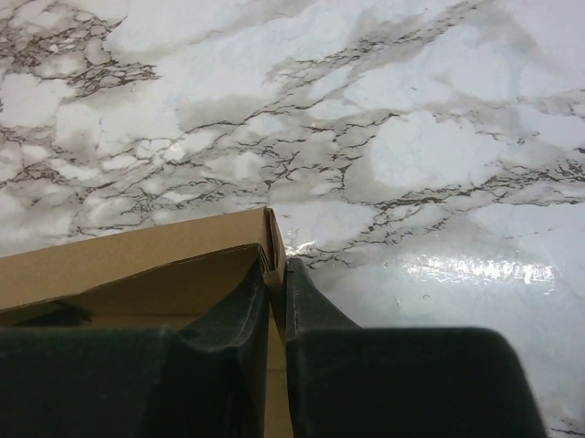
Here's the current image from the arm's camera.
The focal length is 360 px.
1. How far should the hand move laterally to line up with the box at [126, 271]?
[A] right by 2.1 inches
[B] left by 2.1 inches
B
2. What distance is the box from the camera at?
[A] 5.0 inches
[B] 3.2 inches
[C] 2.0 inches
A
